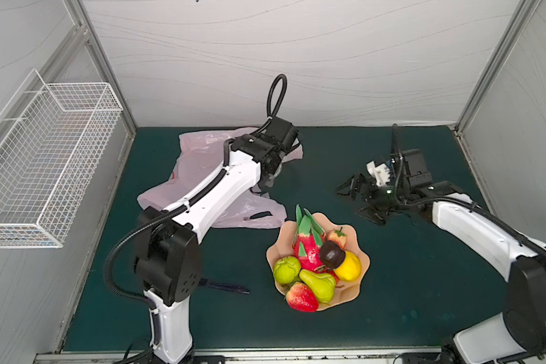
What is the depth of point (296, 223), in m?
0.924
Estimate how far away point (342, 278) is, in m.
0.831
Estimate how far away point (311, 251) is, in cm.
84.4
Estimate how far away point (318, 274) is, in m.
0.830
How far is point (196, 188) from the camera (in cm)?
54.6
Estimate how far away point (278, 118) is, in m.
0.728
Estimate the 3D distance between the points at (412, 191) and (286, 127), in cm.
28.4
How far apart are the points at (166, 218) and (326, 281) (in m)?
0.466
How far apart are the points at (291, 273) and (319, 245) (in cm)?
9.6
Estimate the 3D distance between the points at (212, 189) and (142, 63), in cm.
70.9
